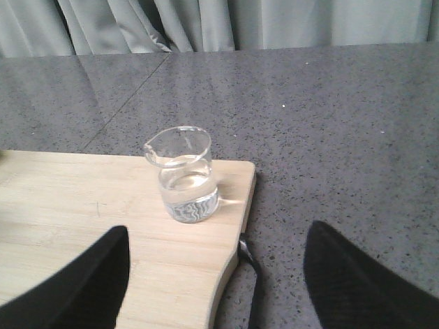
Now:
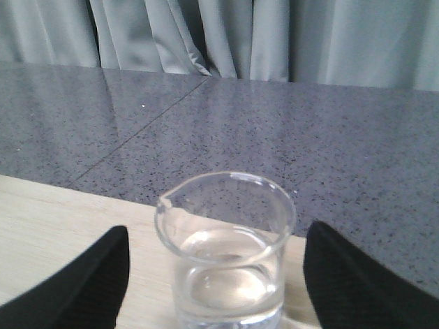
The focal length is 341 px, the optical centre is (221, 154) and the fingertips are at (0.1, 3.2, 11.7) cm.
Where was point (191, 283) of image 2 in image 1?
[170, 185]
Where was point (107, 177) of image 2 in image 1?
[106, 143]
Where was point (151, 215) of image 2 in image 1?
[141, 161]
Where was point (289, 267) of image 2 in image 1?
[223, 176]
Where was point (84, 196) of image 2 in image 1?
[95, 156]
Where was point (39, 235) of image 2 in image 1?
[74, 182]
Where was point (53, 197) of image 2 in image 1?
[74, 160]
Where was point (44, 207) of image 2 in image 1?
[71, 167]
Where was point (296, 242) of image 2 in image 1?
[228, 163]
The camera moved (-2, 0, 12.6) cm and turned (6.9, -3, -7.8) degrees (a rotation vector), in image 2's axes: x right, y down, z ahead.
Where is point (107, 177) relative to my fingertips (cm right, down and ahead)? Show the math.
In image 1: (106, 143)
Lens distortion: small
Without the rotation = (106, 143) rotated by (-6.9, 3, 7.8) degrees = (125, 170)
Shift in x = 125 - 107 = 18 px
Pixels from centre = 125 - 221 = -96 px
Depth = (focal length * move right - pixels from centre * move ahead) / shift = (341 * (-2) - (-96) * 12.6) / 18 = (-682 - (-1209.6)) / 18 = 527.6 / 18 = 29.3 cm
Right of the camera = (x - centre x) * depth / focal length = (107 - 221) * 29.3 / 341 = -9.8 cm
Down from the camera = (y - centre y) * depth / focal length = (177 - 154) * 29.3 / 341 = 2.0 cm
From the fingertips = (right, down, depth) - fingertips = (-9.8, 2.0, 29.3) - (0.1, 3.2, 11.7) = (-9.9, -1.2, 17.6) cm
Is that point where the fingertips would close? no
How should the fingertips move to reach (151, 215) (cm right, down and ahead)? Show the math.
In image 1: (141, 161)
Lens distortion: small
Without the rotation = (141, 161) rotated by (-6.9, 3, 7.8) degrees = (156, 192)
Shift in y = 192 - 215 = -23 px
Pixels from centre = 192 - 154 = 38 px
Depth = (focal length * move down - pixels from centre * move ahead) / shift = (341 * 0 - 38 * 12.6) / (-23) = (0 - 478.8) / (-23) = -478.8 / (-23) = 20.8 cm
Right of the camera = (x - centre x) * depth / focal length = (151 - 221) * 20.8 / 341 = -4.3 cm
Down from the camera = (y - centre y) * depth / focal length = (215 - 154) * 20.8 / 341 = 3.7 cm
From the fingertips = (right, down, depth) - fingertips = (-4.3, 3.7, 20.8) - (0.1, 3.2, 11.7) = (-4.4, 0.5, 9.1) cm
Is that point where the fingertips would close? no
